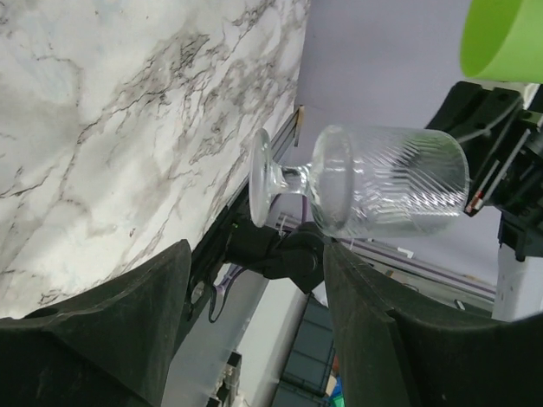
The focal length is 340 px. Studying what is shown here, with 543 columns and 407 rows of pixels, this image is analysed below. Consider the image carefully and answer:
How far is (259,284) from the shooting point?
0.890m

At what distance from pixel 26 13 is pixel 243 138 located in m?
0.285

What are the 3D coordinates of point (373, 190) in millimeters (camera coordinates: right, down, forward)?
(56, -7, 185)

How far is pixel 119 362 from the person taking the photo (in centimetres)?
7.9

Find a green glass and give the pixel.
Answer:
(506, 34)

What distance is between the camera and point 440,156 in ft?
0.606

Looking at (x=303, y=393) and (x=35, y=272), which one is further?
(x=303, y=393)

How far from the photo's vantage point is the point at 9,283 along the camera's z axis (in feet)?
0.517

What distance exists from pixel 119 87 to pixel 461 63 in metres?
0.220

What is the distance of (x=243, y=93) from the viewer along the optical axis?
35.9 cm

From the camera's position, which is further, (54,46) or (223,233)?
(223,233)

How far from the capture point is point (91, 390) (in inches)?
2.65

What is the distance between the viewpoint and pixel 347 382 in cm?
10.6

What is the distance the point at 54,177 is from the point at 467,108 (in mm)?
303

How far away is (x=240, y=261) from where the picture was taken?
0.432m

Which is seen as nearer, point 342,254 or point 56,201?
point 342,254

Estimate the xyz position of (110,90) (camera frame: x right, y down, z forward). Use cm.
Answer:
(-8.5, -6.0, 17.9)

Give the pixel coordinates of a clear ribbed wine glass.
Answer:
[388,193]

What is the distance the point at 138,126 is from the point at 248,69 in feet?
0.573
